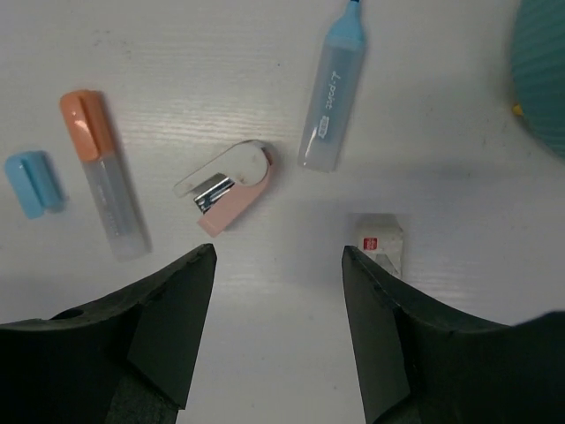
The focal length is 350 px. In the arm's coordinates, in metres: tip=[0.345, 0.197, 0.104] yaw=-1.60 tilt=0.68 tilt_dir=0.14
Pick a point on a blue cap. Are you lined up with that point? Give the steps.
Blue cap: pixel (30, 176)
Where the gripper would land, going straight down: (299, 211)
Gap right in the image ~ -0.185 m
Gap up in the image ~ 0.023 m
Image right, in the arm's axes = (cos(yaw), sin(yaw)) = (cos(-1.60), sin(-1.60)) = (-0.029, -1.000)
Image up, in the arm's axes = (-sin(yaw), cos(yaw)) = (1.000, -0.029)
Move = gap right * image right + gap up * image up = -0.185 * (-0.029, -1.000) + 0.023 * (1.000, -0.029) = (0.028, 0.184) m
Target = tip + move = (0.345, 0.197) + (0.028, 0.184) = (0.373, 0.381) m
Length of the move = sqrt(0.028**2 + 0.184**2) = 0.186 m
Lined up (within 0.02 m)? 0.186 >= 0.02, so no
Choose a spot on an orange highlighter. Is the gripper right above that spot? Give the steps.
Orange highlighter: pixel (81, 106)
Where the gripper would land, going straight down: (299, 211)
Gap right in the image ~ -0.137 m
Gap up in the image ~ 0.068 m
Image right, in the arm's axes = (cos(yaw), sin(yaw)) = (cos(-1.60), sin(-1.60)) = (-0.029, -1.000)
Image up, in the arm's axes = (-sin(yaw), cos(yaw)) = (1.000, -0.029)
Move = gap right * image right + gap up * image up = -0.137 * (-0.029, -1.000) + 0.068 * (1.000, -0.029) = (0.072, 0.135) m
Target = tip + move = (0.345, 0.197) + (0.072, 0.135) = (0.417, 0.332) m
Length of the move = sqrt(0.072**2 + 0.135**2) = 0.153 m
Lined up (within 0.02 m)? 0.153 >= 0.02, so no
